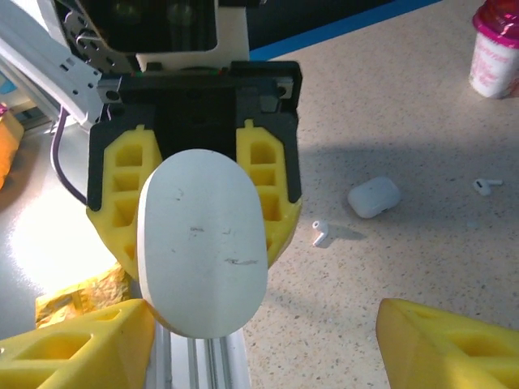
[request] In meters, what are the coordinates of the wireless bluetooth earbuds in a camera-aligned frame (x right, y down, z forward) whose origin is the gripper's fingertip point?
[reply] (0.073, 0.002, 0.301)
